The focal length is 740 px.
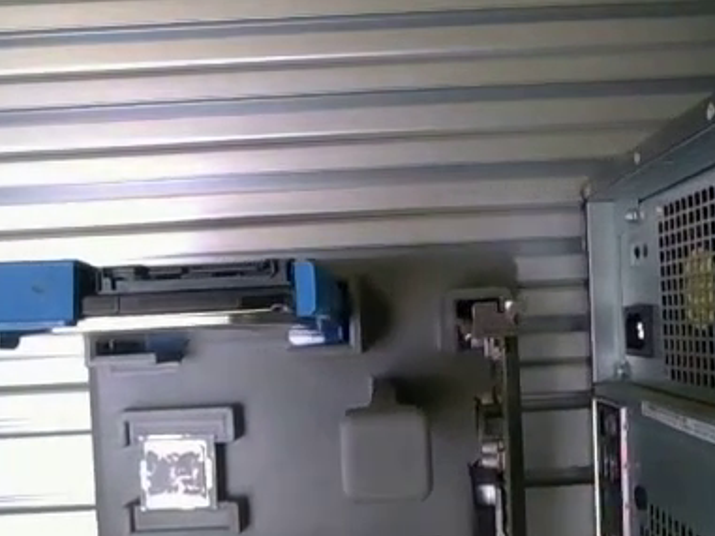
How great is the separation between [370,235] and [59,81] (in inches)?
7.00

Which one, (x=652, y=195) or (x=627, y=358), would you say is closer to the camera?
(x=652, y=195)

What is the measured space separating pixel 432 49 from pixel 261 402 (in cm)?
19.9

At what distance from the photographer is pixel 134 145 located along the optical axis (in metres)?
0.390

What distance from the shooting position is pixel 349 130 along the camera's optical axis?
0.386 metres

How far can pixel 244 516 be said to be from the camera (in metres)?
0.366

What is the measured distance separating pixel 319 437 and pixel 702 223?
203mm

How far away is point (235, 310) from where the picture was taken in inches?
8.96

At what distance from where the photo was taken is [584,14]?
1.262 ft

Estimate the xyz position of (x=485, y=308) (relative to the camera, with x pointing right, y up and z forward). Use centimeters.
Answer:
(4.4, -1.4, 25.2)

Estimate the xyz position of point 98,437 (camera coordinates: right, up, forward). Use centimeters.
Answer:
(-13.0, -8.6, 37.2)

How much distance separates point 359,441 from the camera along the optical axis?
0.232m

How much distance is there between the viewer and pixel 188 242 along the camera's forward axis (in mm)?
385

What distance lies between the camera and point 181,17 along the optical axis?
39.4 centimetres

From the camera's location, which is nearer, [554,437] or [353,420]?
[353,420]

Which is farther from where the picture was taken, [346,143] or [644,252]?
[346,143]

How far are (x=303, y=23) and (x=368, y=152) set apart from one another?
0.074 metres

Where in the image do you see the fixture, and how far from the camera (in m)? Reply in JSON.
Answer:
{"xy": [393, 362], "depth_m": 0.369}
